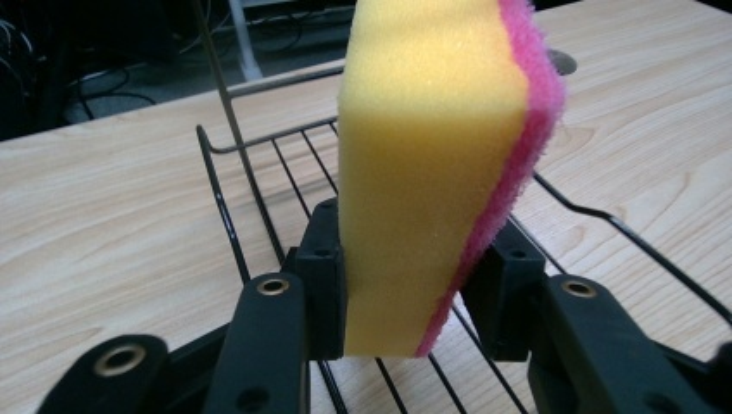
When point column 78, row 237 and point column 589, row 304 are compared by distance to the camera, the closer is point column 589, row 304.
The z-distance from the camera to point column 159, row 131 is 268 millimetres.
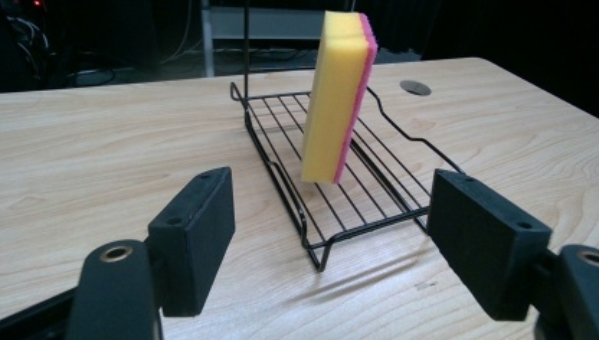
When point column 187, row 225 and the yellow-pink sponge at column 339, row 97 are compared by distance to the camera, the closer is point column 187, row 225.
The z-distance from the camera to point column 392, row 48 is 2197 millimetres.
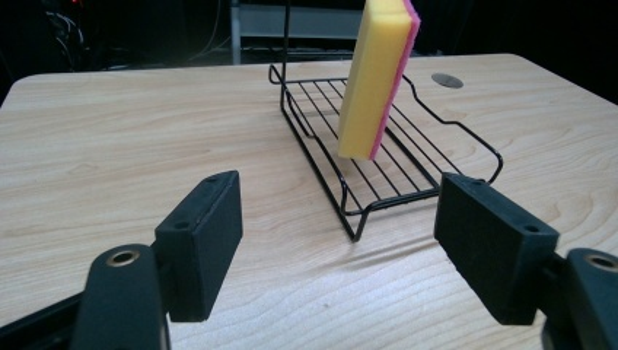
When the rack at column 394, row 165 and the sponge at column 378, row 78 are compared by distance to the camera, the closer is the sponge.
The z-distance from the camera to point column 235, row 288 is 205 millimetres.
